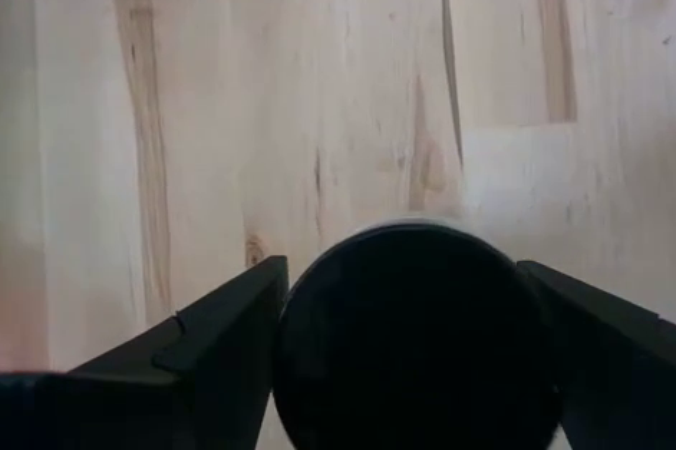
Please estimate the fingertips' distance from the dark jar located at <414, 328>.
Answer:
~39 millimetres
